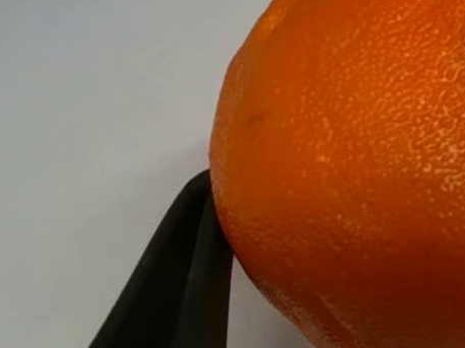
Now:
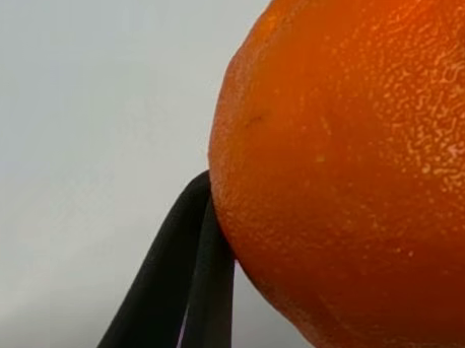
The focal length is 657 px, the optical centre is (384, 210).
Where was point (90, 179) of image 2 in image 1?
out of view
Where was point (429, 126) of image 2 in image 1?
moved
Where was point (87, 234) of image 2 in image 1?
out of view
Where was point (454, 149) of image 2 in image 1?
moved
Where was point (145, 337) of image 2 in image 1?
on the gripper
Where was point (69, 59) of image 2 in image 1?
out of view
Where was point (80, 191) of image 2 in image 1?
out of view
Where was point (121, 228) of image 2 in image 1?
out of view
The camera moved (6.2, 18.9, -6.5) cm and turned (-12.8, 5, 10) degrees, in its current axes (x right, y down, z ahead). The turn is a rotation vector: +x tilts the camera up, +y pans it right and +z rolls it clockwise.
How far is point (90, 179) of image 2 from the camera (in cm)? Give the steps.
Same point in image 1: out of view, so can't triangulate
Depth by eye ≈ 21.4 cm
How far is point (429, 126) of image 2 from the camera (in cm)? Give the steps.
Same point in image 1: it moved, so can't triangulate
Depth by eye ≈ 7.6 cm
